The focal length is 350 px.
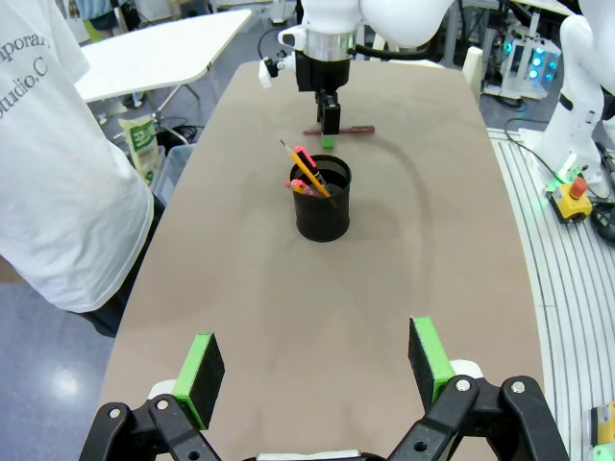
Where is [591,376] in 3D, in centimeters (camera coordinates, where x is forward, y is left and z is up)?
(46.4, -53.6, -26.3)

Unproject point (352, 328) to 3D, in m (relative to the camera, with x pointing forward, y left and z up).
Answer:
(0.439, -0.057, -0.119)

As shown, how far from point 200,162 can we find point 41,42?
1.254 ft

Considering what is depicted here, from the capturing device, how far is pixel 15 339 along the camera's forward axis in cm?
143.3

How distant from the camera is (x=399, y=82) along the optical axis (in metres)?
0.766

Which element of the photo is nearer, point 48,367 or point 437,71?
point 437,71

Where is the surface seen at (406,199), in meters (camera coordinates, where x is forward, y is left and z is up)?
(0.556, -0.162, 0.062)

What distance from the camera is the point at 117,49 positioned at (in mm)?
1131

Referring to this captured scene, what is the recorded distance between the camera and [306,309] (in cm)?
45.9

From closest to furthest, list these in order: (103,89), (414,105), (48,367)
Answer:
1. (414,105)
2. (103,89)
3. (48,367)

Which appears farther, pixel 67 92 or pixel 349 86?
pixel 349 86

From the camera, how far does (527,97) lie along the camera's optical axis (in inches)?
91.08

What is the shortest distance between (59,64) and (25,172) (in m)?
0.192

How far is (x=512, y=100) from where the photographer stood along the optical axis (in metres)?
2.225

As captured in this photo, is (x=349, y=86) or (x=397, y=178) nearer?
(x=397, y=178)

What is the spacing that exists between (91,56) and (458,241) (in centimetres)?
154.7

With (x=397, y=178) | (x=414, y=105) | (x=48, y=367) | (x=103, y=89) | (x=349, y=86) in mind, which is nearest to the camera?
(x=397, y=178)

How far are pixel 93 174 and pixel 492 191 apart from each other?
71.1 cm

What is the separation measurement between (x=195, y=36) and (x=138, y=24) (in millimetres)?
2479

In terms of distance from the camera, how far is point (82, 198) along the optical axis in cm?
51.5

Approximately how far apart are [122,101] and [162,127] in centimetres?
117.5

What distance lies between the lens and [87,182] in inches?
20.69

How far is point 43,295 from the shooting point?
0.553 m
